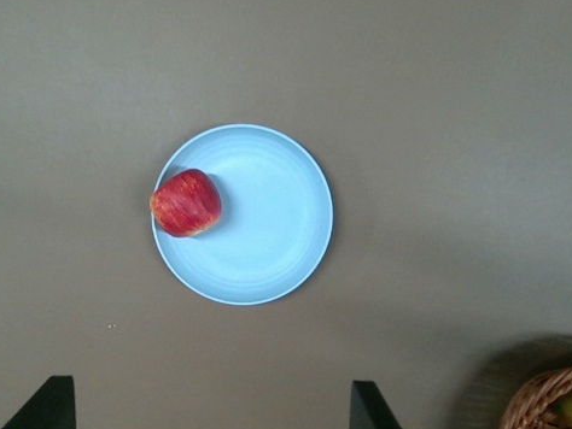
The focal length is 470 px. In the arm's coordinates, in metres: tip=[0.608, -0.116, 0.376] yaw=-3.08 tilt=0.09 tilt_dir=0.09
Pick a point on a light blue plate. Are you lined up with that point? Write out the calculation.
Light blue plate: pixel (267, 244)
Spot straight below the gripper: (263, 255)
Offset right in the image ≈ 0.005 m
Offset up in the image ≈ 0.014 m
Image right, in the arm's axes = (cos(yaw), sin(yaw)) = (cos(-3.08), sin(-3.08)) = (-0.998, -0.062)
Image up, in the arm's axes = (-sin(yaw), cos(yaw)) = (0.062, -0.998)
Move = offset right · image right + offset up · image up = 0.005 · (-0.998, -0.062) + 0.014 · (0.062, -0.998) = (-0.004, -0.014) m
Target = tip + move = (0.608, -0.116) + (-0.004, -0.014) = (0.604, -0.130) m
Length of the move = √((-0.004)² + (-0.014)²) = 0.015 m
Lined up (within 0.02 m)? 0.015 < 0.02, so yes
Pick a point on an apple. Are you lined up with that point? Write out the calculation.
Apple: pixel (186, 206)
Spot straight below the gripper: (263, 255)
Offset right in the image ≈ -0.073 m
Offset up in the image ≈ 0.060 m
Image right, in the arm's axes = (cos(yaw), sin(yaw)) = (cos(-3.08), sin(-3.08)) = (-0.998, -0.062)
Image up, in the arm's axes = (-sin(yaw), cos(yaw)) = (0.062, -0.998)
Move = offset right · image right + offset up · image up = -0.073 · (-0.998, -0.062) + 0.060 · (0.062, -0.998) = (0.077, -0.055) m
Target = tip + move = (0.608, -0.116) + (0.077, -0.055) = (0.685, -0.171) m
Length of the move = √(0.077² + (-0.055)²) = 0.095 m
Lined up (within 0.02 m)? 0.095 ≥ 0.02, so no
